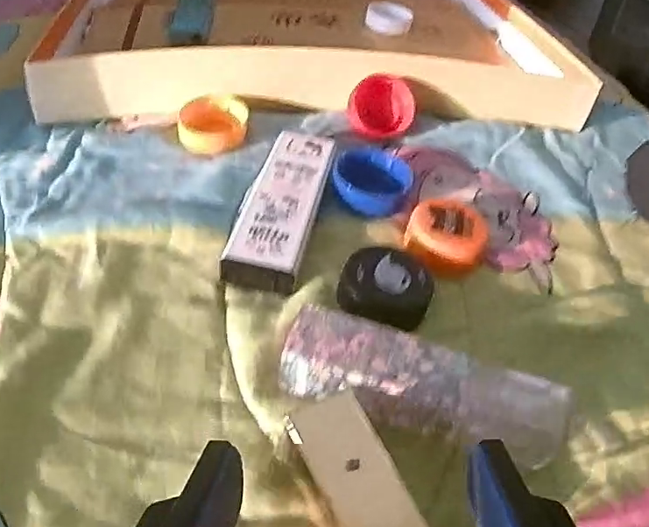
more distant: the spot at pixel (70,381) or the spot at pixel (233,246):
The spot at pixel (233,246)
the spot at pixel (641,273) depth:
205 millimeters
the spot at pixel (506,340) z-depth:
169 millimeters
sensor-to-spot at pixel (487,328) distance:
172 millimeters
the spot at pixel (498,308) distance from the spot at pixel (641,273):
82 millimeters
estimated depth of the spot at pixel (498,308):
179 millimeters
the spot at pixel (25,214) depth from viewpoint:
184 millimeters
